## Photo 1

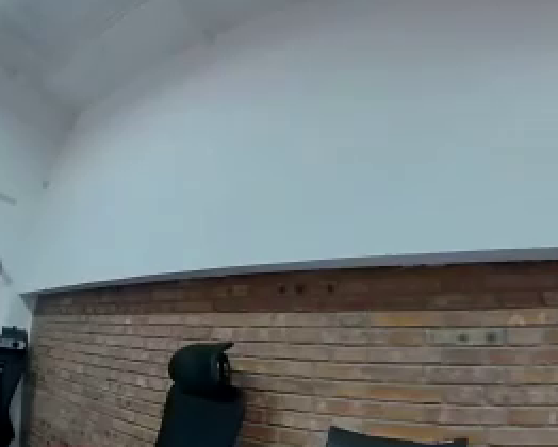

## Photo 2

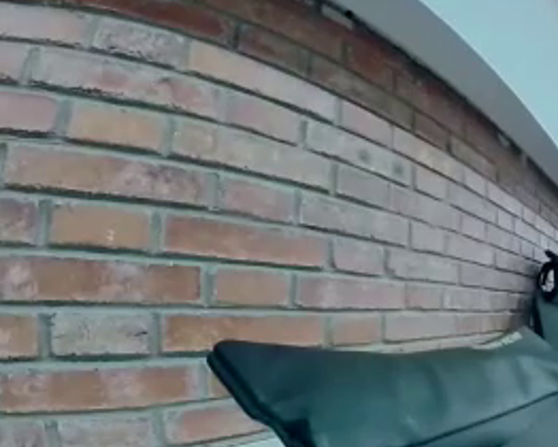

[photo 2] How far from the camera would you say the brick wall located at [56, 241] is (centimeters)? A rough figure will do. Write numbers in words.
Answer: thirty-three centimetres
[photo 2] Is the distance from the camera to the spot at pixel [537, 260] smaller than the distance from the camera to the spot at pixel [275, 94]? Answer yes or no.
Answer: no
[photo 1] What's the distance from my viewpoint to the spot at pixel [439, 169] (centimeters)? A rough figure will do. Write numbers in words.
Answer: ninety-four centimetres
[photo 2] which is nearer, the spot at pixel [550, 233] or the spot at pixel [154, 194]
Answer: the spot at pixel [154, 194]
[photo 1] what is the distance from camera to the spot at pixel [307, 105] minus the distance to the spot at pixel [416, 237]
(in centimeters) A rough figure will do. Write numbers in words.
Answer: fifty centimetres
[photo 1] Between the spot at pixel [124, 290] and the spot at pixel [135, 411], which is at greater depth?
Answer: the spot at pixel [124, 290]
